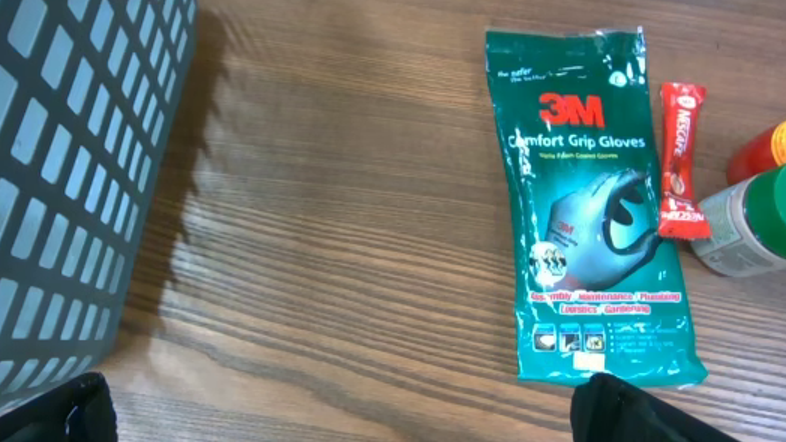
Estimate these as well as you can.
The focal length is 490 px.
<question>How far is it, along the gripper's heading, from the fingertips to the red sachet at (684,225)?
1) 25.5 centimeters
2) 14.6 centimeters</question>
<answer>1) 25.5 centimeters</answer>
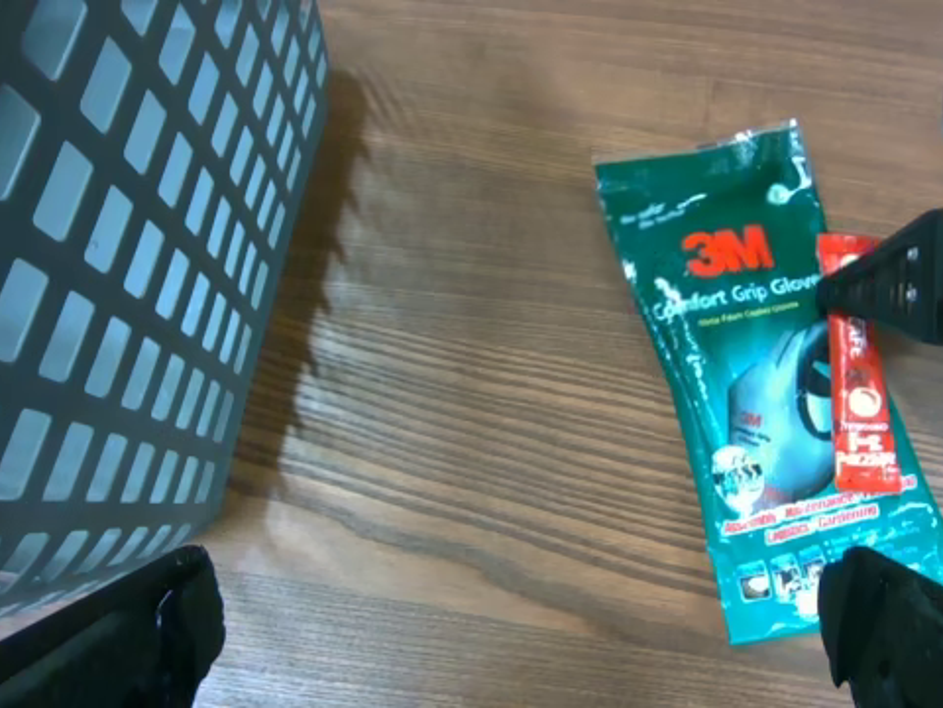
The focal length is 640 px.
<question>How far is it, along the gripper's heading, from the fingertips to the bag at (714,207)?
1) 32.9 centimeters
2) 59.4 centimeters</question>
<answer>1) 32.9 centimeters</answer>
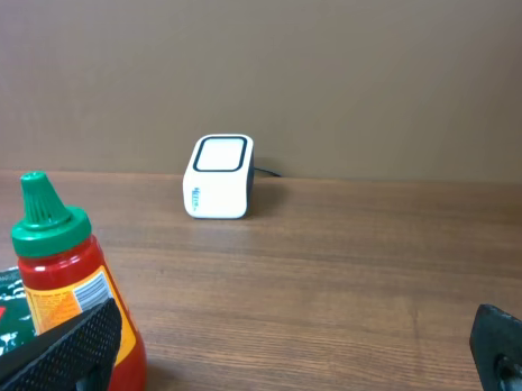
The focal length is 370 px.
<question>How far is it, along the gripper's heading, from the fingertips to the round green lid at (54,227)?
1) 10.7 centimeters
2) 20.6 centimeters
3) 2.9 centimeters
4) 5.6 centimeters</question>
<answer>1) 10.7 centimeters</answer>
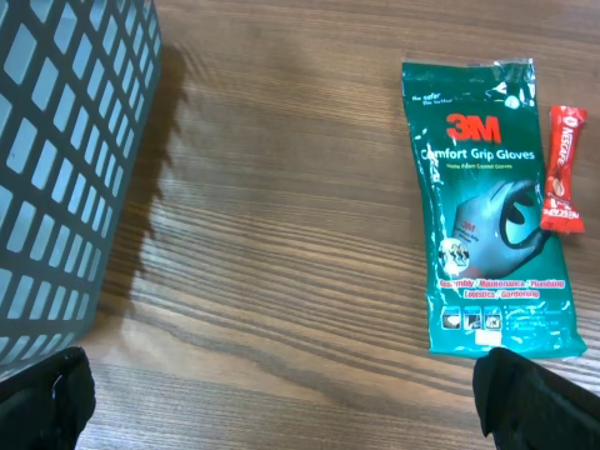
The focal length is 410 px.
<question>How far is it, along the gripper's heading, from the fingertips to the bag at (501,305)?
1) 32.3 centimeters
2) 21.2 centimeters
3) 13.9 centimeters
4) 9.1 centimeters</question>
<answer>2) 21.2 centimeters</answer>
